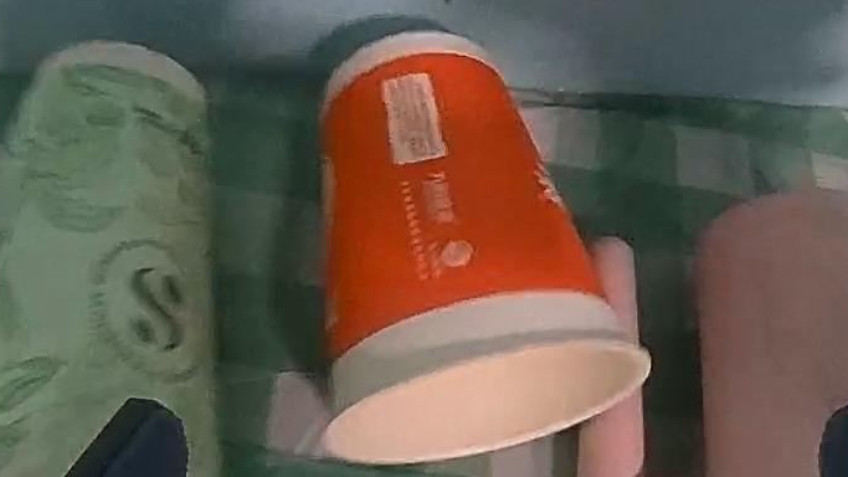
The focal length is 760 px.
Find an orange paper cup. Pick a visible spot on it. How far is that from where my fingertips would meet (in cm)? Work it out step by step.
Where the fingertips would meet: pixel (496, 379), depth ≈ 13.1 cm
Orange paper cup: pixel (473, 333), depth ≈ 16.2 cm
Ahead = object depth − fingertip depth = 16.2 − 13.1 = 3.1 cm
Right of the fingertips ≈ -0.5 cm
Down from the fingertips ≈ -0.2 cm
Straight-line distance = √(ahead² + right² + down²) = √(3.1² + (-0.5)² + (-0.2)²) = 3.1 cm
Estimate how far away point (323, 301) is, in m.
0.236
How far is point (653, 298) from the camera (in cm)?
26.3
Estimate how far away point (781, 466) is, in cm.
18.8
